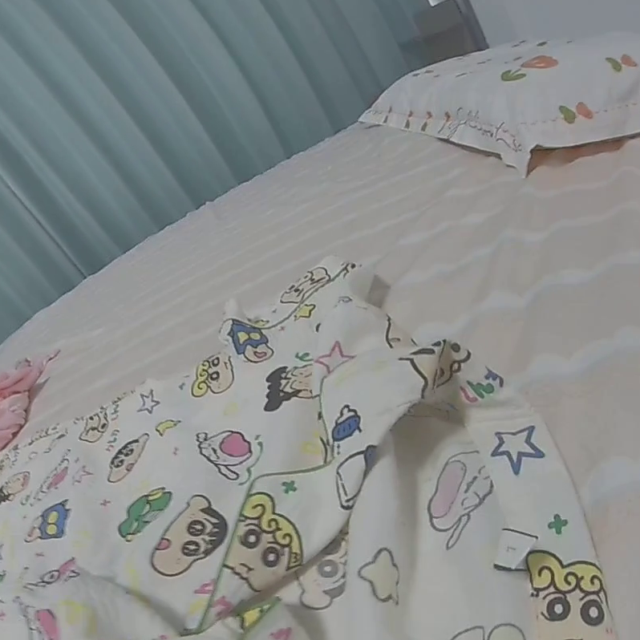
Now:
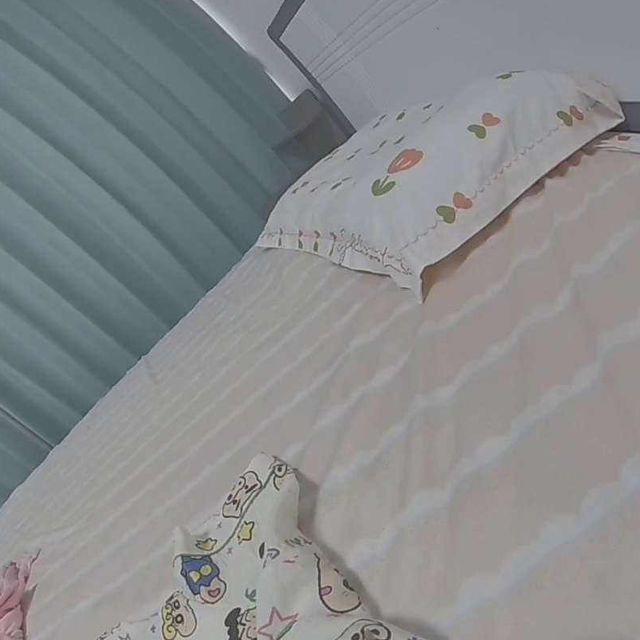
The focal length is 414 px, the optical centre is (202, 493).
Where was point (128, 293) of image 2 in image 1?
[208, 142]
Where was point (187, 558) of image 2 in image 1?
[237, 322]
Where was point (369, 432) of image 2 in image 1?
[452, 252]
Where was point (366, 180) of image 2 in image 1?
[495, 71]
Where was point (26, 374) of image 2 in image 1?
[80, 198]
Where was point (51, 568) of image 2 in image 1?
[70, 361]
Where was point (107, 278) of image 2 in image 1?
[190, 120]
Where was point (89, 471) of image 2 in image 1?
[129, 287]
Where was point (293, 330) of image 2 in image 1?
[385, 182]
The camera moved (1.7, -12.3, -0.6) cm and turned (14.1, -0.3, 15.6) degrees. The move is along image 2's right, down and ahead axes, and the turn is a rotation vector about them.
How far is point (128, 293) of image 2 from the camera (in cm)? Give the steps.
Same point in image 1: (208, 142)
Lens distortion: too large to triangulate
Estimated depth ~ 146.8 cm
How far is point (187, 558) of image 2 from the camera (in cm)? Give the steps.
Same point in image 1: (237, 322)
Lens distortion: too large to triangulate
Estimated depth ~ 37.4 cm
